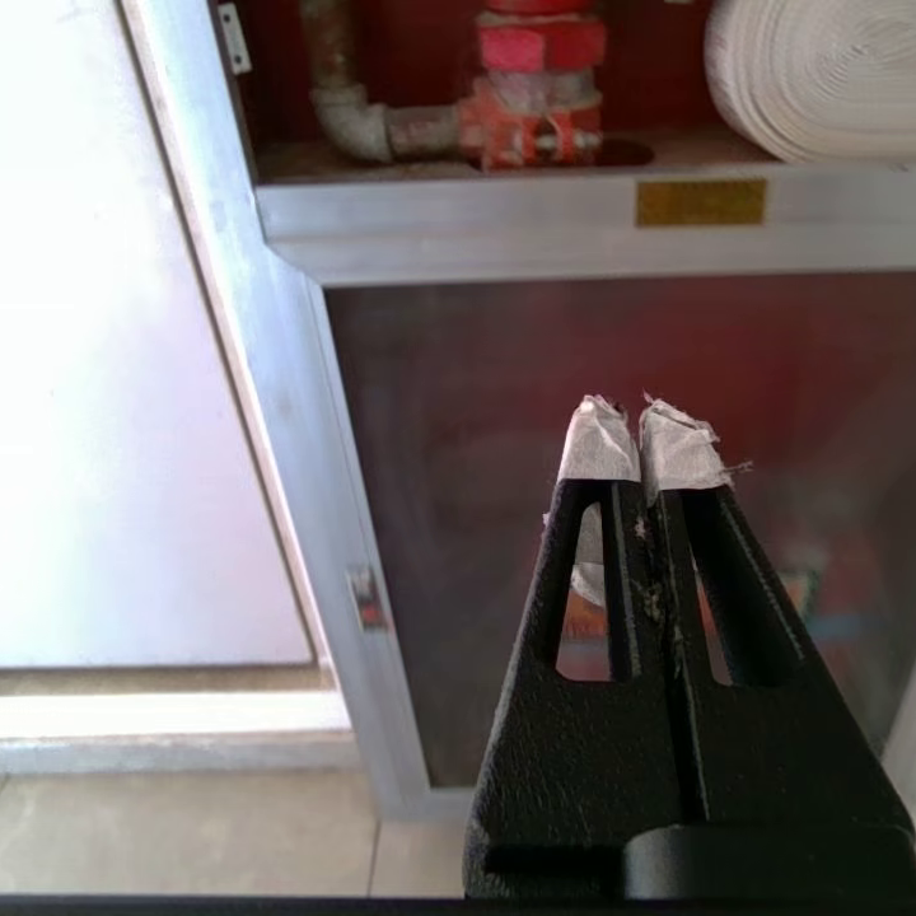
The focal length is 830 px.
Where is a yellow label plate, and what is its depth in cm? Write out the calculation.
Position in the image: (672, 201)
Edges: (636, 204), (764, 201)
Size in the image = √((764 − 636)² + (204 − 201)²) = 128 px
Actual size ≈ 9.2 cm
Distance = focal length × actual size / size in the image = 830 × 9.2 / 128 = 59.7 cm
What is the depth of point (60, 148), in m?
0.773
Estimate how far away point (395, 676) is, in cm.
89.2
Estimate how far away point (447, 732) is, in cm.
96.4
